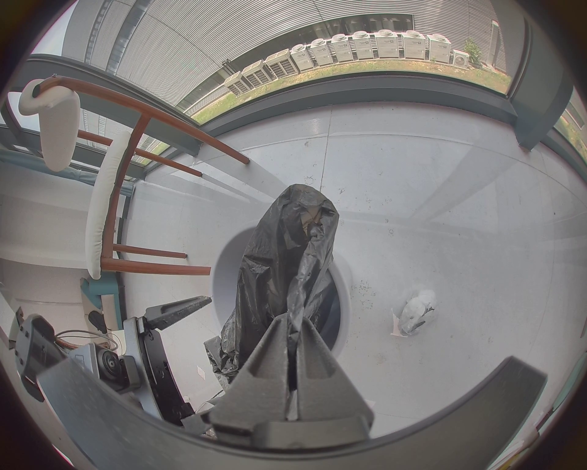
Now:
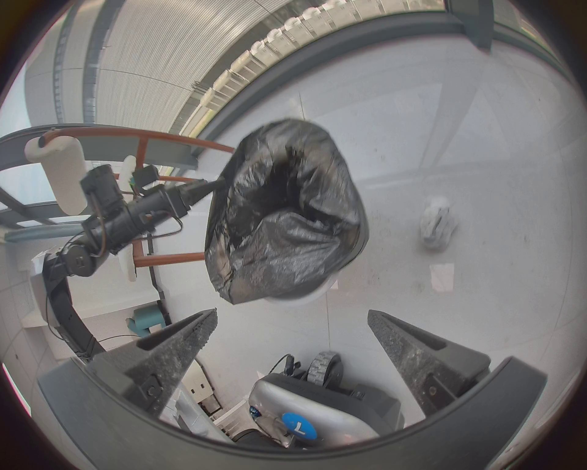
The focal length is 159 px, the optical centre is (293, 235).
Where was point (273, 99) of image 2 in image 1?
[299, 118]
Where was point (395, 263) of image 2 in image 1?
[367, 333]
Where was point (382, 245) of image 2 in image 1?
[360, 314]
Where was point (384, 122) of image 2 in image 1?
[405, 196]
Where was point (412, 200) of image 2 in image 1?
[402, 283]
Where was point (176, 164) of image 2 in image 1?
[174, 144]
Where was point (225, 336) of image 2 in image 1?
[178, 336]
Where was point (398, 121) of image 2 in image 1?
[419, 199]
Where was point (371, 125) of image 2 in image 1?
[392, 193]
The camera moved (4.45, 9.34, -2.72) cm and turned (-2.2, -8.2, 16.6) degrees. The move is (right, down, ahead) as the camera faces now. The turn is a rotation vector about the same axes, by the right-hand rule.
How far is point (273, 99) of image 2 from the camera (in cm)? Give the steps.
In image 1: (299, 118)
Lens distortion: too large to triangulate
Estimated depth ≈ 49.9 cm
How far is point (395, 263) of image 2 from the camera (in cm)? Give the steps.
In image 1: (367, 333)
Lens distortion: too large to triangulate
Estimated depth ≈ 33.1 cm
